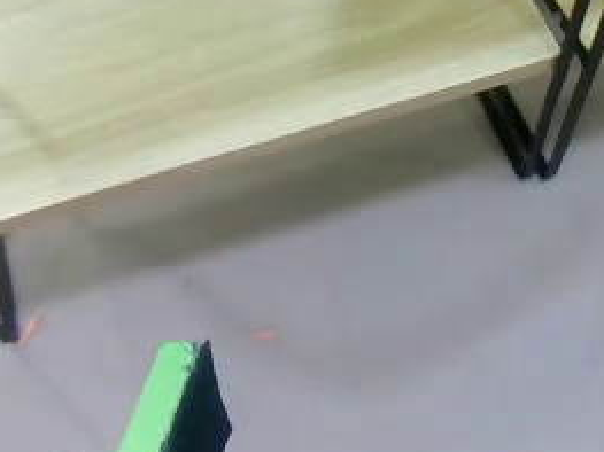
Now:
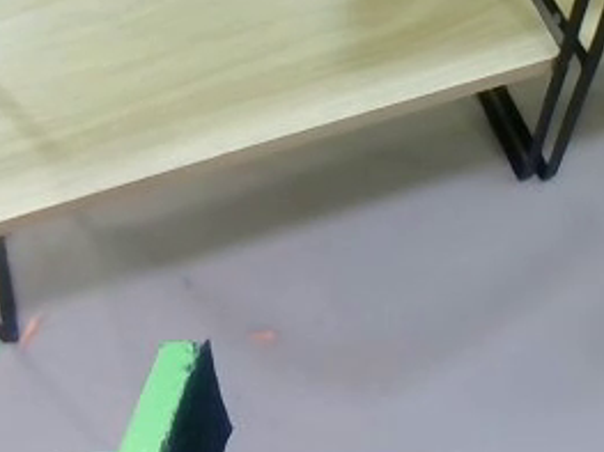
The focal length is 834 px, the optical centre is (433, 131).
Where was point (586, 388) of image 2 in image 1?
[587, 388]
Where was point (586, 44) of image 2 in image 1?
[587, 44]
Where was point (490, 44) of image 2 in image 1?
[490, 43]
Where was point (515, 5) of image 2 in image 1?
[516, 4]
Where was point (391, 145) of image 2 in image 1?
[391, 145]
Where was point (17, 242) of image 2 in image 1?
[16, 241]
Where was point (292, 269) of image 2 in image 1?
[292, 269]
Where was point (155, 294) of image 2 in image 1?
[154, 294]
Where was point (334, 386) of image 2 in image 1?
[334, 386]
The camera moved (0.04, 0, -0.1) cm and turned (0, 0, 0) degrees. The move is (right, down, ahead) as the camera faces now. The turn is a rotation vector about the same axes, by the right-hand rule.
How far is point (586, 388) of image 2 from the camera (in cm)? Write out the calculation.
In image 1: (587, 388)
Lens distortion: too large to triangulate
Depth by eye ≈ 55.3 cm
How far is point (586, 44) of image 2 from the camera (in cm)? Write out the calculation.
In image 1: (587, 44)
Lens distortion: small
Corrected for the turn = (587, 44) rotated by (0, 0, 0) degrees = (587, 44)
Disparity in x = 587 - 586 = 1 px, too small to triangulate
Depth by eye ≈ 49.8 cm
